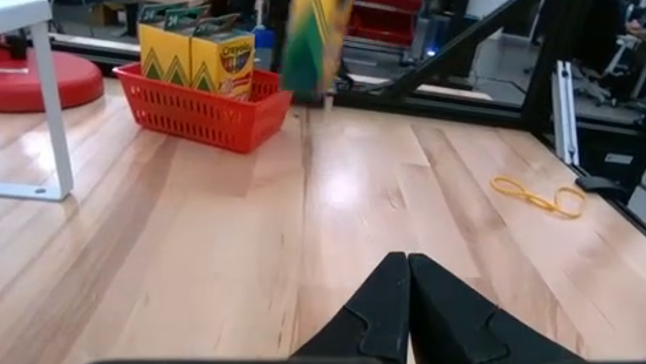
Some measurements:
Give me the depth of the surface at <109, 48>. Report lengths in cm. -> 65.0cm.
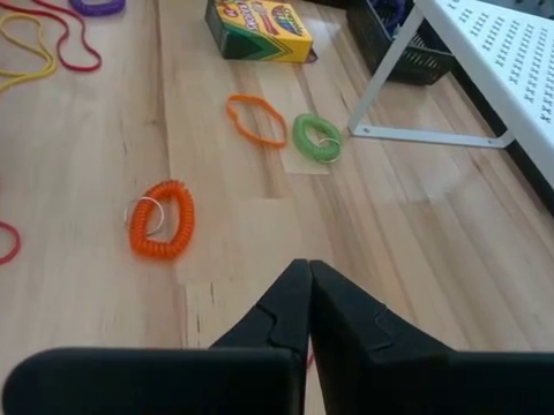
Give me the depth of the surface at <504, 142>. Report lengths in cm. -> 43.5cm.
